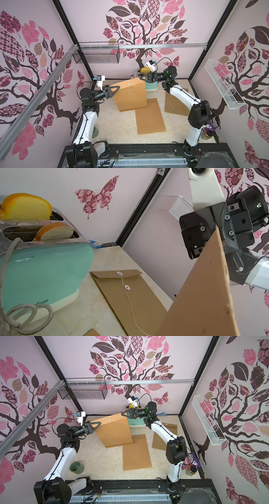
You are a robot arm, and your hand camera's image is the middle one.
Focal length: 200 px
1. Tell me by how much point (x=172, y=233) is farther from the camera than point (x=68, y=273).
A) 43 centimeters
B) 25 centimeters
A
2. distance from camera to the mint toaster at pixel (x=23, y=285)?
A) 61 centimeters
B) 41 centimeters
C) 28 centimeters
B
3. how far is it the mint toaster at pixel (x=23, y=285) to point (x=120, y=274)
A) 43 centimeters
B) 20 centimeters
A
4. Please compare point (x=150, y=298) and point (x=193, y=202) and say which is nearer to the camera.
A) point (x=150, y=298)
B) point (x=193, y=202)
B
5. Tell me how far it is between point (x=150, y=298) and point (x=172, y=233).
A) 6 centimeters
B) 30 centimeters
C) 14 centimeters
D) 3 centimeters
B
